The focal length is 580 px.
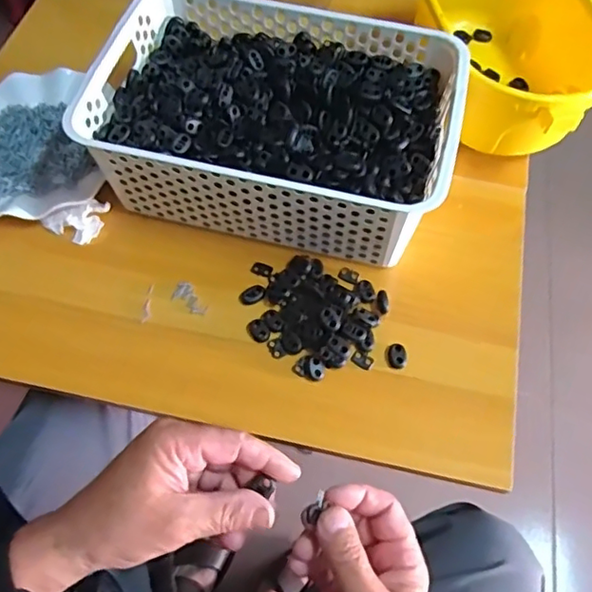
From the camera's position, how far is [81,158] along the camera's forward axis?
56.9 cm

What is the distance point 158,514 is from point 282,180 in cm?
25.4

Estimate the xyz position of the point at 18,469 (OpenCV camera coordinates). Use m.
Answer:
(-0.235, 0.148, 0.502)

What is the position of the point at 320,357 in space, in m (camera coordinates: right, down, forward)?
(0.020, 0.051, 0.477)

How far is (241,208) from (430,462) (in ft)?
0.845

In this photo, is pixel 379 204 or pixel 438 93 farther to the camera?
pixel 438 93

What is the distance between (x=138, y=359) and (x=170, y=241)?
0.116 metres

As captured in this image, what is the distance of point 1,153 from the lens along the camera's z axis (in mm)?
579

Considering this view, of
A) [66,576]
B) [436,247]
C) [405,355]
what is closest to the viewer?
[66,576]

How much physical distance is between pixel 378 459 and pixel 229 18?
1.401 ft

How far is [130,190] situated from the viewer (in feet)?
1.698

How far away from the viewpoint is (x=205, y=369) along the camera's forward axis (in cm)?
49.2

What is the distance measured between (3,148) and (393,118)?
383 millimetres

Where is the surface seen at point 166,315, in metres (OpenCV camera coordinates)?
(-0.112, 0.017, 0.510)

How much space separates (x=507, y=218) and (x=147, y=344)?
361 millimetres

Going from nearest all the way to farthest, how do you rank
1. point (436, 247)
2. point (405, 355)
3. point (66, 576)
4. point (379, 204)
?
point (66, 576) < point (379, 204) < point (405, 355) < point (436, 247)

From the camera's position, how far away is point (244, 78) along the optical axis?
53.2 centimetres

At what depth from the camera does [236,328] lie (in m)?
0.505

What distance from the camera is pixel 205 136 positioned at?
50.5cm

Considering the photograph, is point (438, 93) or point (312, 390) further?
point (438, 93)

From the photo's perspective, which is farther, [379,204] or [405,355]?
[405,355]

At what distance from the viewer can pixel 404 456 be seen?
462 millimetres

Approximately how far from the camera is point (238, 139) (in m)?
0.517
